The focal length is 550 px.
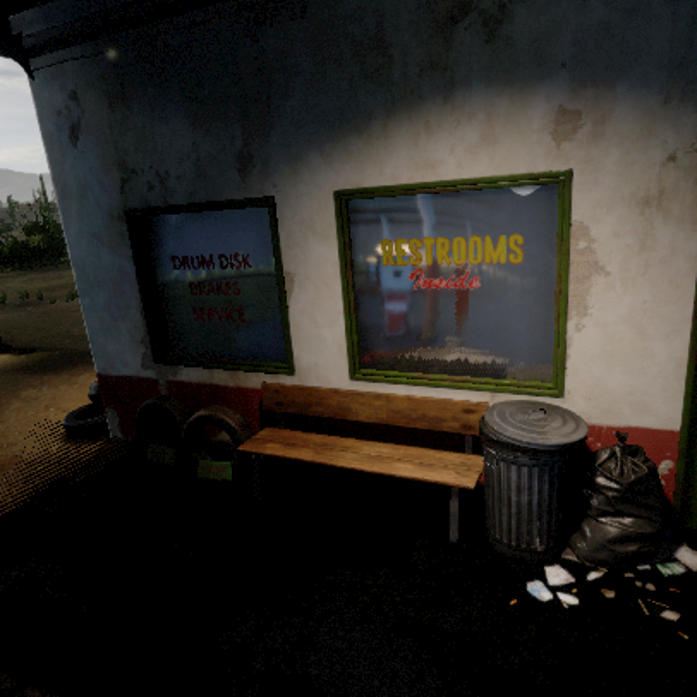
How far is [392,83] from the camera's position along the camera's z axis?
394 cm

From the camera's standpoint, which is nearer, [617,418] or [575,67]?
[575,67]

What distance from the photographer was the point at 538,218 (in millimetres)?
3819

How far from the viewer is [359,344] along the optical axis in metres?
4.71

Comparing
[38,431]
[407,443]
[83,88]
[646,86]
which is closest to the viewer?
[646,86]

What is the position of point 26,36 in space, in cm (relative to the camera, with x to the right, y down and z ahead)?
(-290, -280, 496)

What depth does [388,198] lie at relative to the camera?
4.24 metres

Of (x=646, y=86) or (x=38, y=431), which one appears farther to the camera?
(x=38, y=431)

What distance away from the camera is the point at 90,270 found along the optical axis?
19.1ft

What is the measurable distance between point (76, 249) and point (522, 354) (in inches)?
184

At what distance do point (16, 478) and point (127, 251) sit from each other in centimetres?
264

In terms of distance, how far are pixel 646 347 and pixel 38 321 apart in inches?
553

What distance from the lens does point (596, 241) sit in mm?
3653

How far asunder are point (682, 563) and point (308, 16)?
4603 mm

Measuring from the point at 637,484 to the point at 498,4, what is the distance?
3.19 metres

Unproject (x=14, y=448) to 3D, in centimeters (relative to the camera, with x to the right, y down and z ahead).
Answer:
(-389, 117, 632)

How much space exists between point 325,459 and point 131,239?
2.94 m

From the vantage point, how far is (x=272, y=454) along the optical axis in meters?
4.60

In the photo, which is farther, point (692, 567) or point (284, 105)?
point (284, 105)

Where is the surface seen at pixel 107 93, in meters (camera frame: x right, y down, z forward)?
(-2.21, -2.33, 5.06)

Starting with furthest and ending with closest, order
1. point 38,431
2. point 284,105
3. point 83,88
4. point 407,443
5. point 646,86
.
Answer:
point 38,431 > point 83,88 > point 407,443 > point 284,105 > point 646,86

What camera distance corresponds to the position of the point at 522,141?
368cm

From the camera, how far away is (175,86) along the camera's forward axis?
472 cm
